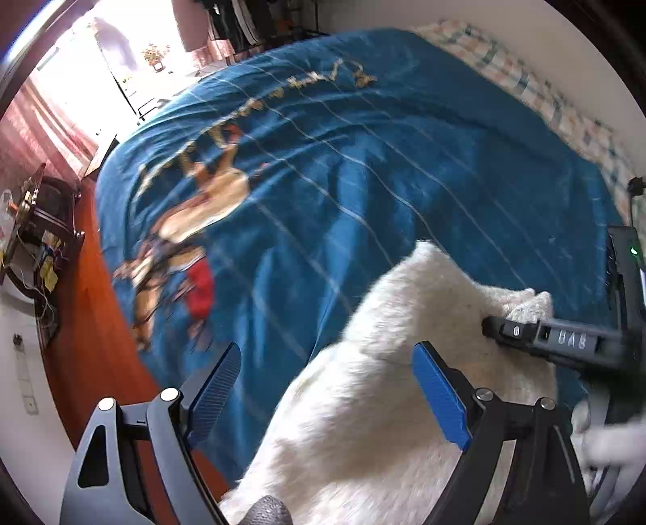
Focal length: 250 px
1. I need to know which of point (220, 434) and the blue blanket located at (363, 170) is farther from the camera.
The blue blanket located at (363, 170).
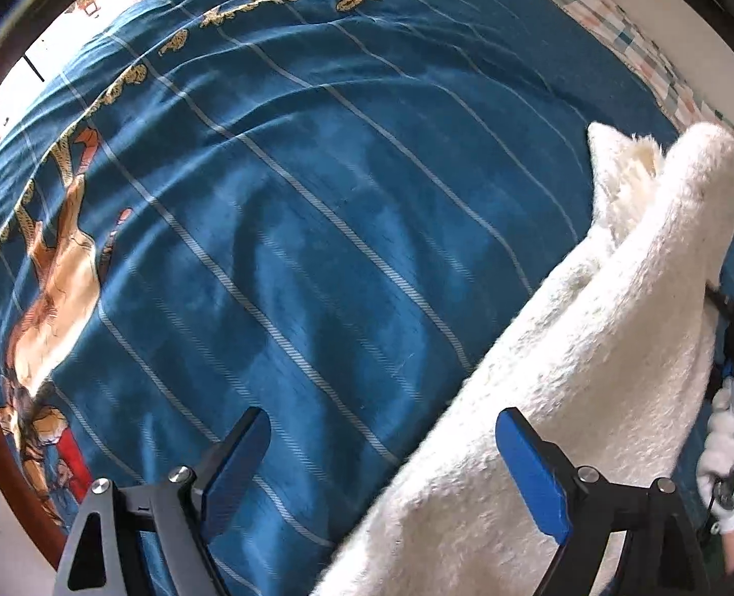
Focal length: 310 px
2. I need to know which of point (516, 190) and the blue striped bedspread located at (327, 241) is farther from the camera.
Point (516, 190).
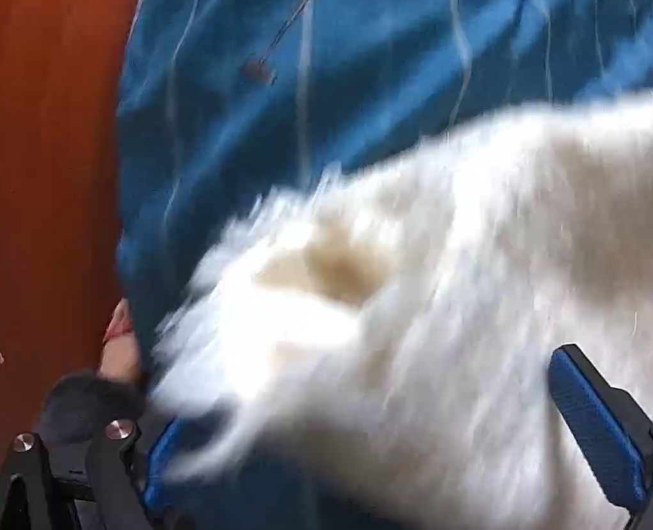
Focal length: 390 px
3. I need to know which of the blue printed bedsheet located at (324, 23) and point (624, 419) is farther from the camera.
The blue printed bedsheet located at (324, 23).
